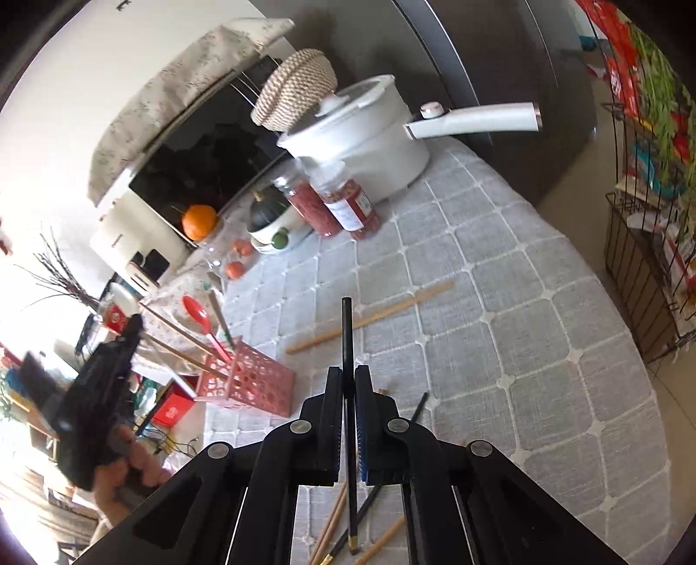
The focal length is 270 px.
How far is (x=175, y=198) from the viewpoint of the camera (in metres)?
0.493

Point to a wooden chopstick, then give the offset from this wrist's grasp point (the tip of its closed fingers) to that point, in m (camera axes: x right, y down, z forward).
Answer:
[374,317], offset (0.029, -0.022, 0.194)

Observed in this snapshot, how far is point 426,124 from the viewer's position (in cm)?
31.7

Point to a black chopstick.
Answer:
[347,330]

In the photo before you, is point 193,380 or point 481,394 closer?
point 481,394

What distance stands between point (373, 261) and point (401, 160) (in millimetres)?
173

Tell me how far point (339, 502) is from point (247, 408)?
146mm

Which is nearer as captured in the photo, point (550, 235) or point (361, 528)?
point (361, 528)

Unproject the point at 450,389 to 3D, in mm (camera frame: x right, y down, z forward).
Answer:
(94, 78, 229)

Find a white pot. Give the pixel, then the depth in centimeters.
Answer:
(361, 144), 33.7 centimeters

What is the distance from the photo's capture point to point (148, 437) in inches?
35.69

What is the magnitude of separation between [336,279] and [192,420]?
997 millimetres

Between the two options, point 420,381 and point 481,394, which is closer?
point 481,394

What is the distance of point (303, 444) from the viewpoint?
7.2 centimetres

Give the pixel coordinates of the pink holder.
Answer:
(248, 383)

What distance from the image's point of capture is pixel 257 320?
450 millimetres

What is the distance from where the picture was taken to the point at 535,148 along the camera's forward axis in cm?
46.0

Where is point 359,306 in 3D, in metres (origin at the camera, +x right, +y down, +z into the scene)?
(0.012, 0.001, 0.346)

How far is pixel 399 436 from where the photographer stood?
0.234ft

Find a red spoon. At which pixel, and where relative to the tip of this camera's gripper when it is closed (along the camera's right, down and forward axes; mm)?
(198, 313), offset (-175, -28, 144)

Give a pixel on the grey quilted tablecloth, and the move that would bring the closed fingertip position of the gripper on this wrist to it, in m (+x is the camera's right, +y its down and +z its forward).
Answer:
(522,348), offset (0.157, 0.003, 0.078)

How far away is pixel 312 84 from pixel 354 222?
0.240 metres

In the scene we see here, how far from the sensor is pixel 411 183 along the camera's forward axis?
0.418 meters
